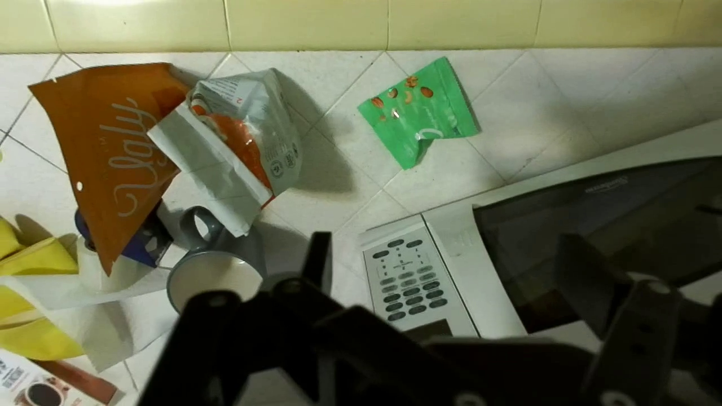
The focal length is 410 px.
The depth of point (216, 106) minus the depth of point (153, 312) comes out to -19.8 centimeters.
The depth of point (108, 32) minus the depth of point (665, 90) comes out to -9.8 centimeters.
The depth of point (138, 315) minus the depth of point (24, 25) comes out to 15.3 centimeters.
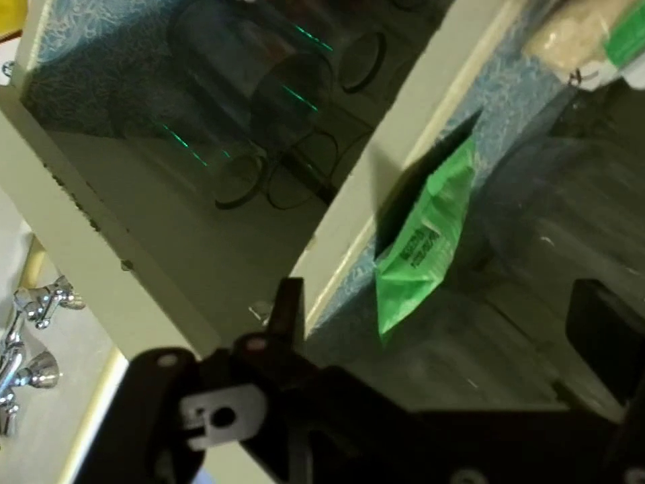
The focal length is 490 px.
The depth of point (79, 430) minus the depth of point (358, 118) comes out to 52.9 centimeters.
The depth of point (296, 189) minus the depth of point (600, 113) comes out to 18.4 centimeters.
